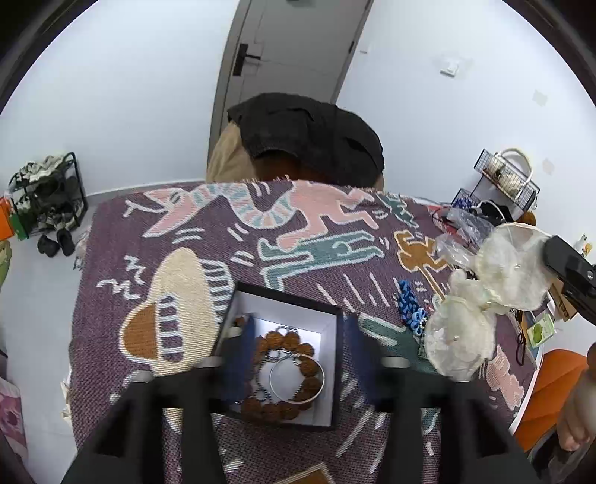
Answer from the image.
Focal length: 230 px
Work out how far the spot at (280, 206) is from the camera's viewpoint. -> 39.9cm
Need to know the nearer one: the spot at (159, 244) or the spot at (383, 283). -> the spot at (159, 244)
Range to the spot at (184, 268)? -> 26.3cm
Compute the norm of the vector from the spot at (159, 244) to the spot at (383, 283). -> 33.6cm
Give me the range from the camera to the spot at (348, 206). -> 47.0cm
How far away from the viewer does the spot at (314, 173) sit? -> 63.9cm
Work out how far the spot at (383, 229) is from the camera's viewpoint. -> 45.5cm
